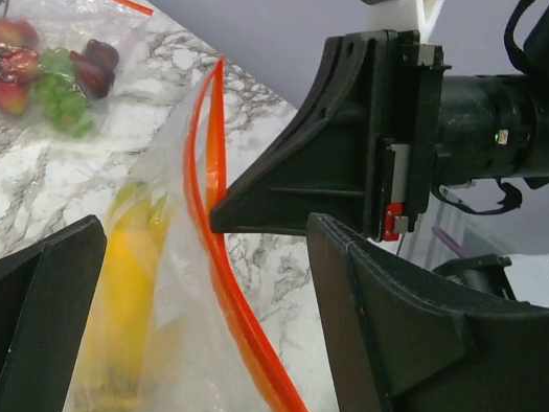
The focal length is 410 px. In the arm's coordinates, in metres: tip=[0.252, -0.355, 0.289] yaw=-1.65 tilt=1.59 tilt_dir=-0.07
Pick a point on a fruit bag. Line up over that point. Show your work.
Fruit bag: at (24, 41)
Going straight down, the gripper lands at: (105, 396)
Offset right in the image ≈ -0.162 m
Offset up in the image ≈ 0.337 m
Image right, in the arm's axes = (cos(yaw), sin(yaw)) = (cos(-1.65), sin(-1.65)) = (-0.079, -0.997)
Image up, in the arm's axes = (-sin(yaw), cos(yaw)) = (0.997, -0.079)
Move = offset right · image right + offset up · image up = -0.162 · (-0.079, -0.997) + 0.337 · (0.997, -0.079) = (0.349, 0.135) m
New position = tip + move = (0.252, -0.355) + (0.349, 0.135) = (0.601, -0.220) m
Length of the move = √(0.349² + 0.135²) = 0.374 m
Lined up before moving (within 0.02 m)? 0.374 ≥ 0.02, so no
